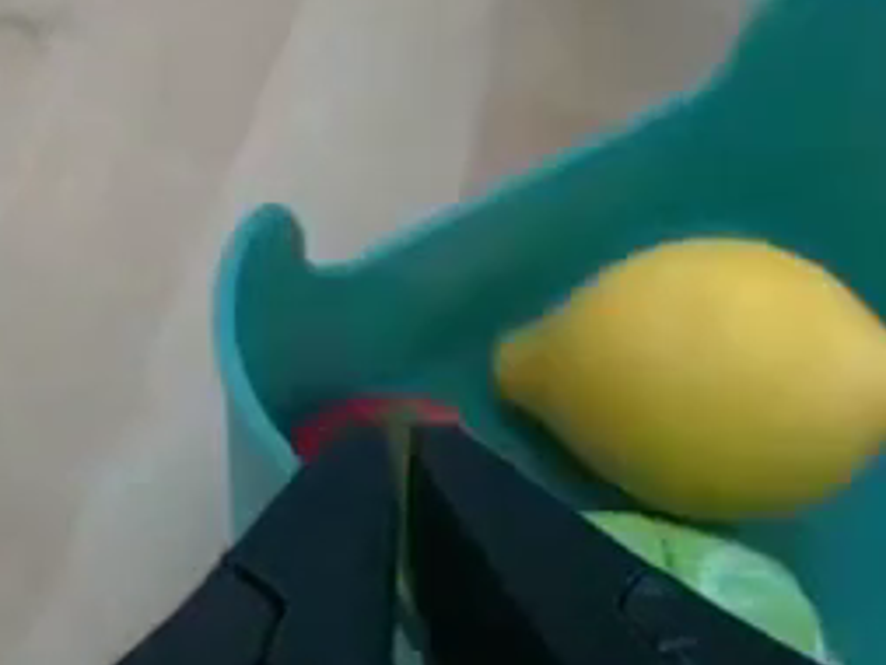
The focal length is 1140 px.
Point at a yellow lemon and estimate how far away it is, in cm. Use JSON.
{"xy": [716, 372], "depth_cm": 16.2}
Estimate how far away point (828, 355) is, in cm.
16.3
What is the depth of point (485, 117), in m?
0.25
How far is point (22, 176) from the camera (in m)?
0.21
